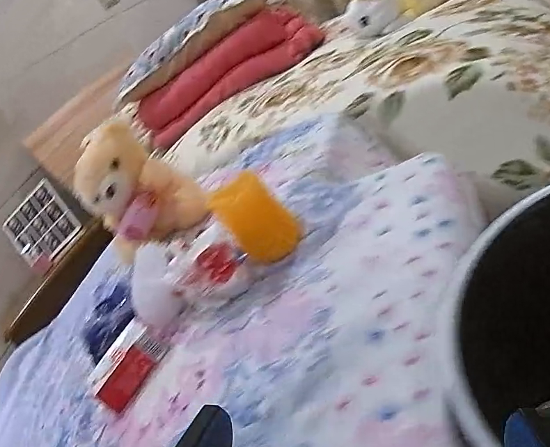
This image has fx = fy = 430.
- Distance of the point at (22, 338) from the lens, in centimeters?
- 115 centimeters.
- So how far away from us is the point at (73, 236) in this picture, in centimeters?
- 143 centimeters.
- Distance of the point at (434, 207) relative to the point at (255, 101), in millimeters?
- 792 millimeters.
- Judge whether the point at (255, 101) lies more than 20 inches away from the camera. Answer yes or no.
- Yes.
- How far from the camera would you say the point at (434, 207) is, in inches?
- 12 inches.
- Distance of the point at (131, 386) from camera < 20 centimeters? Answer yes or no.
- No.
